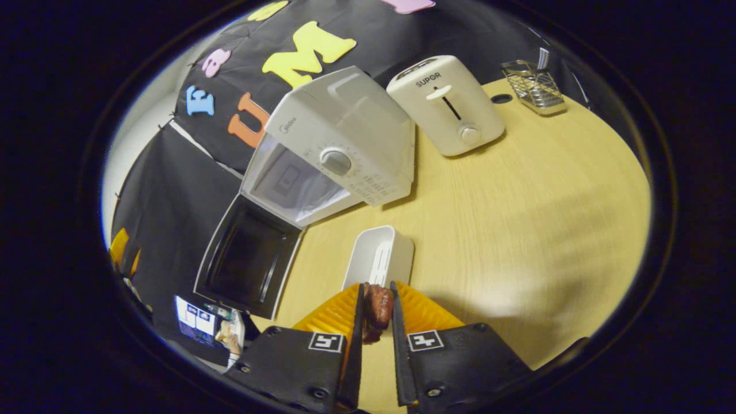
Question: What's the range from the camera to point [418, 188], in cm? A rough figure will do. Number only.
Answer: 30

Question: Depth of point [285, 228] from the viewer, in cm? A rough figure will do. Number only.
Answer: 50

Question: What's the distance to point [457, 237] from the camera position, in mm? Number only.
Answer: 194

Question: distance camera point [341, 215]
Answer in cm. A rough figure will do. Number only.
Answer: 43

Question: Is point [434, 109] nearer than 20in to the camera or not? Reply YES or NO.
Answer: YES

